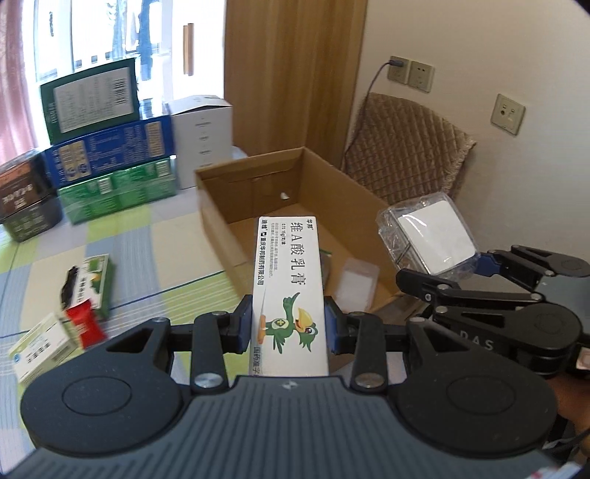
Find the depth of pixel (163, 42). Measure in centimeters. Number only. 114
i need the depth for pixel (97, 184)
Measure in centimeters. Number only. 45
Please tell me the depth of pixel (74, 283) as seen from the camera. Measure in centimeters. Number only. 35
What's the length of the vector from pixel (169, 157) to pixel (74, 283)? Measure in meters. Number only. 0.31
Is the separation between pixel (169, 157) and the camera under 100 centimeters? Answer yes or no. yes
